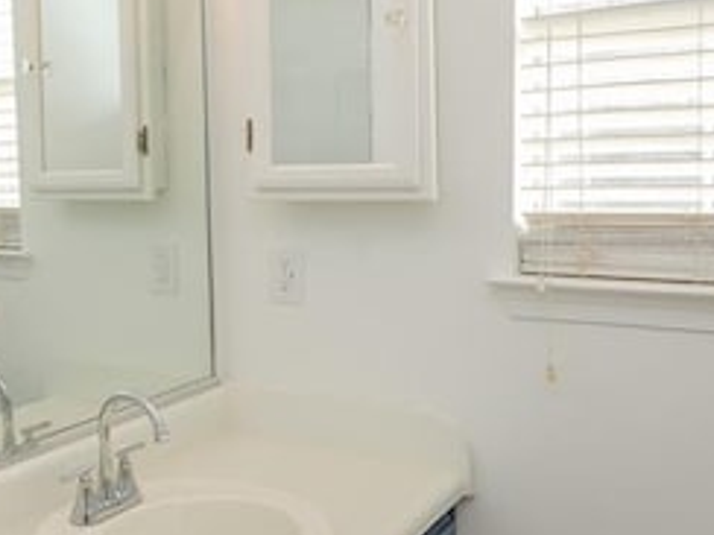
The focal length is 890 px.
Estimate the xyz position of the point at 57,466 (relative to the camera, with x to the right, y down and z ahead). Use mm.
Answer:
(-531, 351, 1528)

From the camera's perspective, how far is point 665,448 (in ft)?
5.46

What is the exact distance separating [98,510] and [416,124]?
0.88 m

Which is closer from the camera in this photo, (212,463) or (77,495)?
(77,495)

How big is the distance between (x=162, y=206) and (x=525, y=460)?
861 millimetres

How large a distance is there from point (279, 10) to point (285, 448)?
911mm

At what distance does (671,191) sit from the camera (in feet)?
5.23

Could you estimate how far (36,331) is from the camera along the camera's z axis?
5.08 ft

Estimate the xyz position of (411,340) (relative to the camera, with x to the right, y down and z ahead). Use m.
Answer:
(0.09, 0.14, 1.82)

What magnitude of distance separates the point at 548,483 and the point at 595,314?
1.09ft

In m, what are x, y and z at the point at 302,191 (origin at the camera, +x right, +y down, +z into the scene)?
(-0.11, -0.15, 1.76)

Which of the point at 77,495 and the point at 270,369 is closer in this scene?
the point at 77,495

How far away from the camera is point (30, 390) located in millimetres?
1533

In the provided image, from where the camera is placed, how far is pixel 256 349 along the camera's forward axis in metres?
1.98

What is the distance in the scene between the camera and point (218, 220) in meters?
1.97

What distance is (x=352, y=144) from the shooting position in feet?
5.68

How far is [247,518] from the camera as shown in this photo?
1.61 metres

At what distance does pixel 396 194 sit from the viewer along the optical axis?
5.55 feet

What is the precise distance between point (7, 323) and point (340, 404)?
0.72 meters

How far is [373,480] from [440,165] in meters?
0.61
